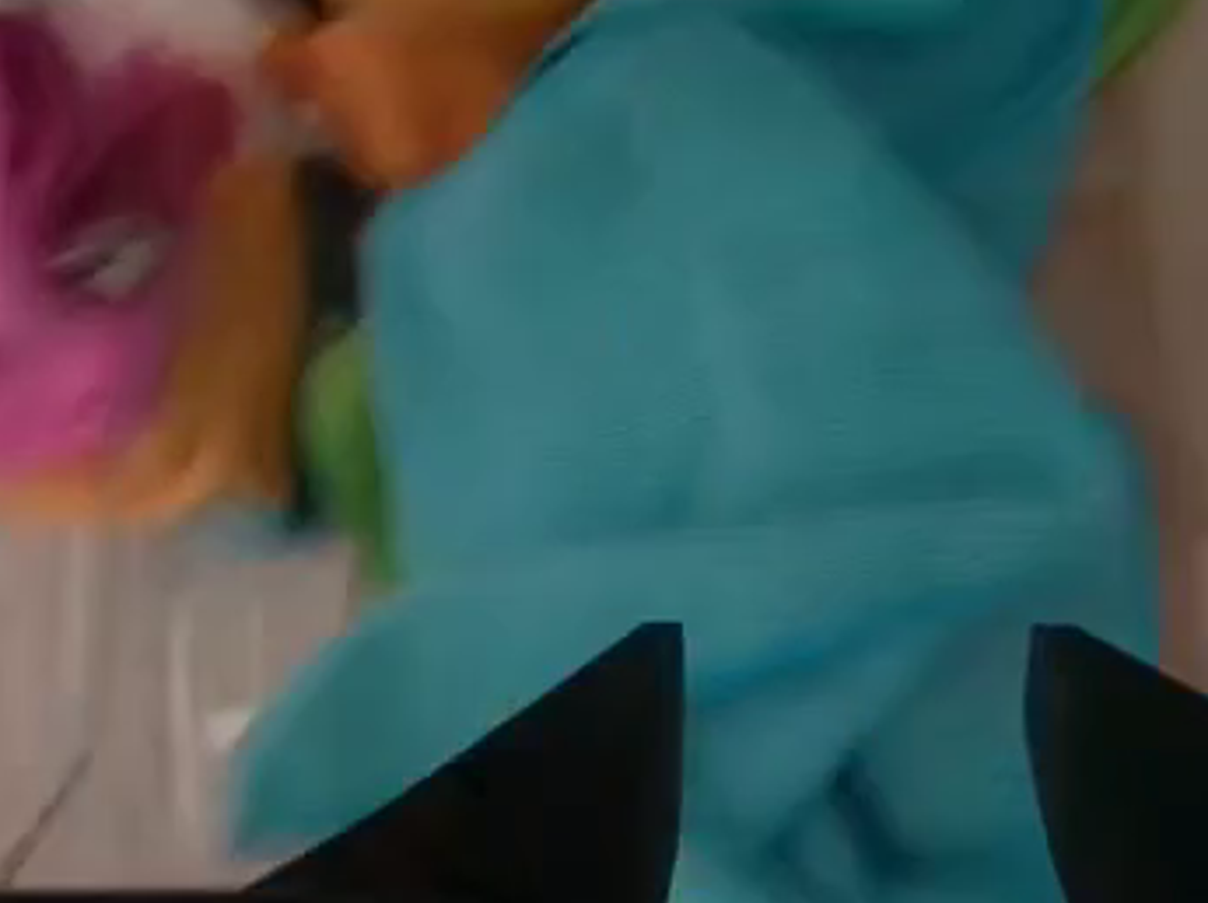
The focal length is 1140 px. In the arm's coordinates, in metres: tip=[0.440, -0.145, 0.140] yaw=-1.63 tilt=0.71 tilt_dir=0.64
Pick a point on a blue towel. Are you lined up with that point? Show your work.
Blue towel: pixel (754, 435)
Going straight down, the gripper lands at: (1155, 690)
Gap right in the image ≈ -0.060 m
Gap up in the image ≈ 0.048 m
Image right, in the arm's axes = (cos(yaw), sin(yaw)) = (cos(-1.63), sin(-1.63)) = (-0.059, -0.998)
Image up, in the arm's axes = (-sin(yaw), cos(yaw)) = (0.998, -0.059)
Move = gap right × image right + gap up × image up = -0.060 × (-0.059, -0.998) + 0.048 × (0.998, -0.059) = (0.051, 0.057) m
Target = tip + move = (0.440, -0.145) + (0.051, 0.057) = (0.491, -0.088) m
Length of the move = √(0.051² + 0.057²) = 0.076 m
Lined up (within 0.02 m)? 0.076 ≥ 0.02, so no
